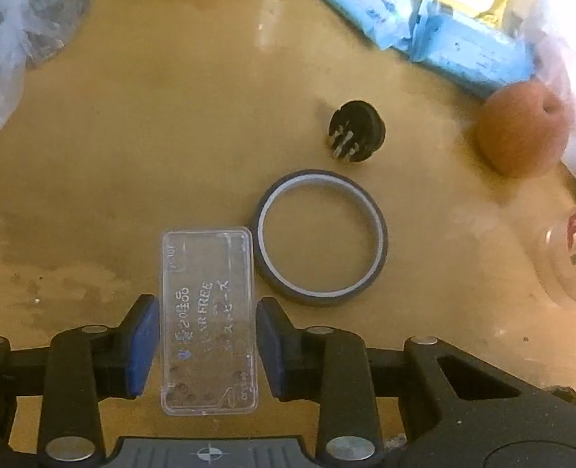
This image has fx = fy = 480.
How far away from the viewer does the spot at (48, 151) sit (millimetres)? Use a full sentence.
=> In camera coordinates, the spot at (48, 151) has a depth of 272 mm.
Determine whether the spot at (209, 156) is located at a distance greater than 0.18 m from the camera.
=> Yes
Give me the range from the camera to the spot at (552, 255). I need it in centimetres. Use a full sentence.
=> The z-distance from the camera to the spot at (552, 255) is 31.9 cm.
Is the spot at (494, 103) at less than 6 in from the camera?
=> No
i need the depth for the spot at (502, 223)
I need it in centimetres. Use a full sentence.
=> The spot at (502, 223) lies at roughly 34.2 cm from the camera.
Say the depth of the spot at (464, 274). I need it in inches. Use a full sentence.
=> Seen from the camera, the spot at (464, 274) lies at a depth of 12.4 in.
